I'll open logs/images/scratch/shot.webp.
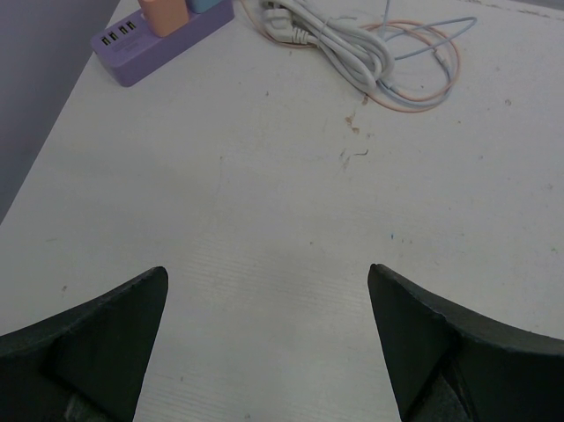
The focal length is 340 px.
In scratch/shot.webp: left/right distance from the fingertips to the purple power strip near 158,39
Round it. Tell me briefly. Probably 12 centimeters to the left.
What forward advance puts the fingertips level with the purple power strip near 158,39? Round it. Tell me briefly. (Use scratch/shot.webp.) Looks like 29 centimeters.
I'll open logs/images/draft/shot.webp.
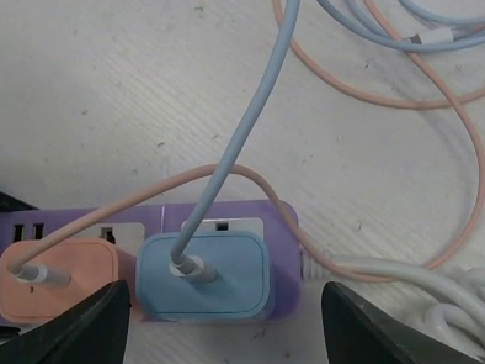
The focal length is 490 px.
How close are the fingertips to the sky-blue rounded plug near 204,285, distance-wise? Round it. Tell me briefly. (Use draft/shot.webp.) About 1 centimeter from the sky-blue rounded plug near 204,285.
